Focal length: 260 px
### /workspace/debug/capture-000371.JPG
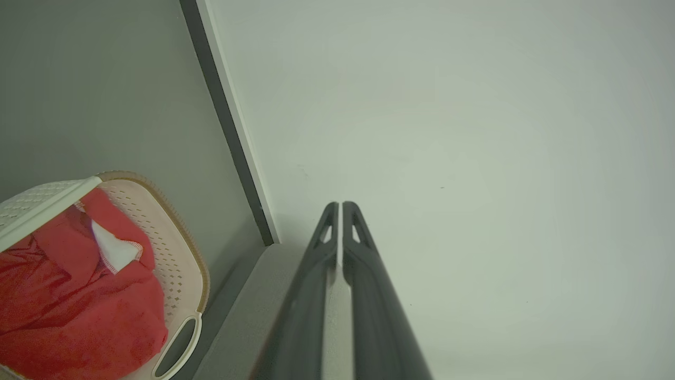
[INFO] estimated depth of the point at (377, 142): 63 cm.
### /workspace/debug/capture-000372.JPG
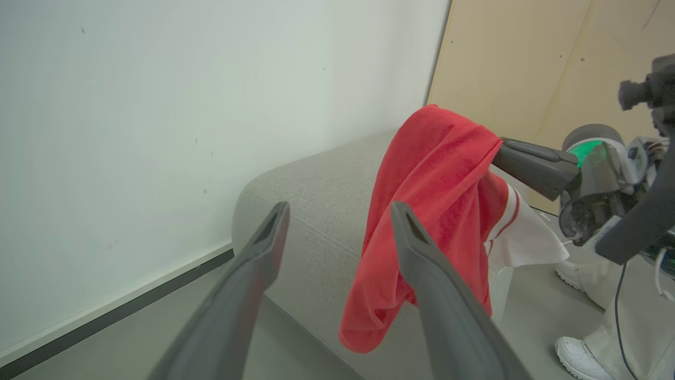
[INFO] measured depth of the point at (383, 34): 94 cm.
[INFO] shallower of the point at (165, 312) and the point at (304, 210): The point at (304, 210).
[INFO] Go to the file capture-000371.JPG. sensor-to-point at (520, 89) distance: 52 cm.
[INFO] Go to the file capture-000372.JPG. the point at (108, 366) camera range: 48 cm.
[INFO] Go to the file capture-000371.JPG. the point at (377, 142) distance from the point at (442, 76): 20 cm.
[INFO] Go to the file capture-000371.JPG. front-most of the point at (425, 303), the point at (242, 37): The point at (242, 37).
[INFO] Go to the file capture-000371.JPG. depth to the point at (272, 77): 57 cm.
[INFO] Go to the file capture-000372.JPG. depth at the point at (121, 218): 51 cm.
